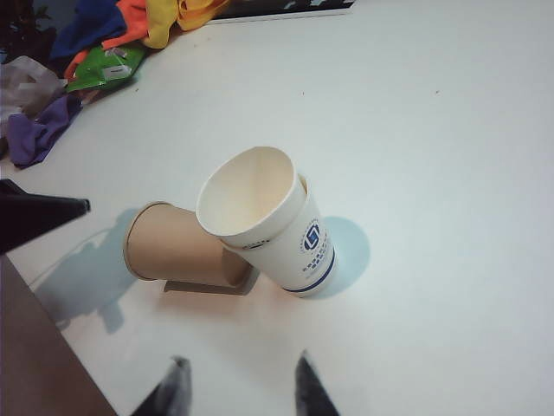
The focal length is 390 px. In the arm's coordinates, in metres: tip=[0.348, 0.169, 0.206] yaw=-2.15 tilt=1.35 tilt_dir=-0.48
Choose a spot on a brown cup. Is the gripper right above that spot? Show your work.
Brown cup: at (166, 244)
Going straight down, the gripper lands: below the picture
Gap right in the picture ≈ -0.151 m
Gap up in the picture ≈ 0.167 m
Picture right, in the arm's axes = (cos(yaw), sin(yaw)) = (cos(-2.15), sin(-2.15)) = (-0.547, -0.837)
Picture up, in the arm's axes = (-sin(yaw), cos(yaw)) = (0.837, -0.547)
Move = gap right * picture right + gap up * picture up = -0.151 * (-0.547, -0.837) + 0.167 * (0.837, -0.547) = (0.222, 0.035) m
Target = tip + move = (0.348, 0.169) + (0.222, 0.035) = (0.570, 0.204) m
Distance to move = sqrt(0.222^2 + 0.035^2) = 0.225 m
Lined up (within 0.02 m)? 0.225 >= 0.02, so no
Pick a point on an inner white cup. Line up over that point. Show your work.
Inner white cup: at (253, 197)
Going straight down, the gripper lands: below the picture
Gap right in the picture ≈ -0.059 m
Gap up in the picture ≈ 0.169 m
Picture right, in the arm's axes = (cos(yaw), sin(yaw)) = (cos(-2.15), sin(-2.15)) = (-0.547, -0.837)
Picture up, in the arm's axes = (-sin(yaw), cos(yaw)) = (0.837, -0.547)
Move = gap right * picture right + gap up * picture up = -0.059 * (-0.547, -0.837) + 0.169 * (0.837, -0.547) = (0.174, -0.043) m
Target = tip + move = (0.348, 0.169) + (0.174, -0.043) = (0.522, 0.126) m
Distance to move = sqrt(0.174^2 + (-0.043)^2) = 0.179 m
Lined up before moving (within 0.02 m)? 0.179 >= 0.02, so no
